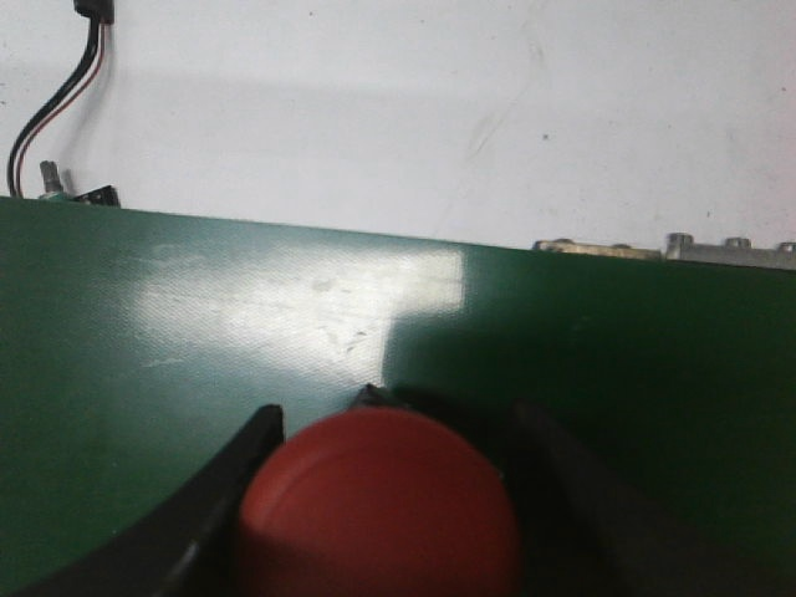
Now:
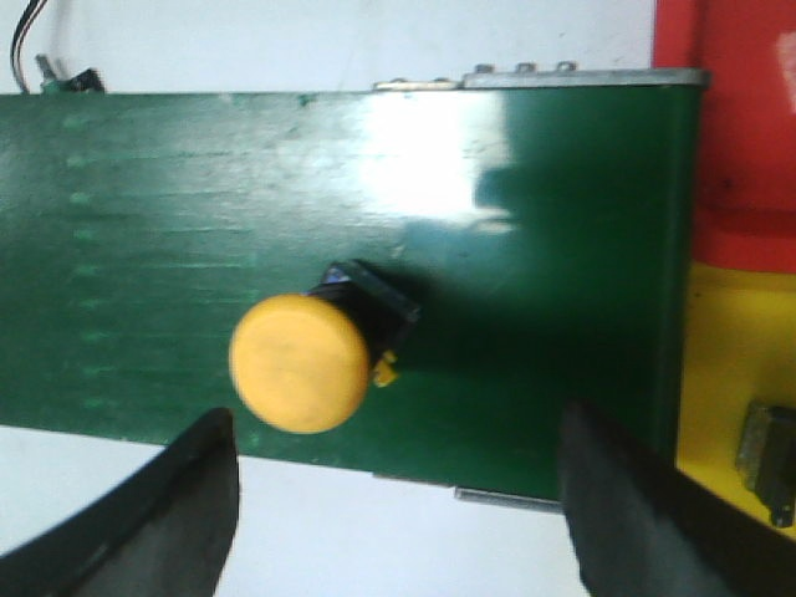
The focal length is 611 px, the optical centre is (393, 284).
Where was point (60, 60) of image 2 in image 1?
[70, 171]
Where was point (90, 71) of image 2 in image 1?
[107, 189]
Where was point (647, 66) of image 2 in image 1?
out of view
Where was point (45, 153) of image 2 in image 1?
[47, 282]
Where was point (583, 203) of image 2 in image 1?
out of view
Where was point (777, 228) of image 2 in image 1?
out of view
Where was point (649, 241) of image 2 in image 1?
out of view
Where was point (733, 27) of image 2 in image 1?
out of view
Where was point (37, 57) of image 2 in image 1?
[43, 164]
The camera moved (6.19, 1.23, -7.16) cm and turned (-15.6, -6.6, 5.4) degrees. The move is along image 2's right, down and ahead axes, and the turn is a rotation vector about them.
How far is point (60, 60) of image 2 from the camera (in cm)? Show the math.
Match in image 1: (70, 171)
Lens distortion: small
Without the rotation = (70, 171) rotated by (15.6, 6.6, -5.4) degrees = (116, 27)
Parallax in x = 116 − 60 = 56 px
Pixels from centre = 116 − 393 = -277 px
Depth = (focal length × move right − pixels from centre × move ahead) ÷ parallax = (611 × 6.19 − (-277) × (-7.16)) ÷ 56 = (3782.09 − 1983.32) ÷ 56 = 1798.77 ÷ 56 = 32.1 cm
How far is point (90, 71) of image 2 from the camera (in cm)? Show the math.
Match in image 1: (107, 189)
Lens distortion: small
Without the rotation = (107, 189) rotated by (15.6, 6.6, -5.4) degrees = (155, 42)
Parallax in x = 155 − 90 = 65 px
Pixels from centre = 155 − 393 = -238 px
Depth = (focal length × move right − pixels from centre × move ahead) ÷ parallax = (611 × 6.19 − (-238) × (-7.16)) ÷ 65 = (3782.09 − 1704.08) ÷ 65 = 2078.01 ÷ 65 = 32.0 cm
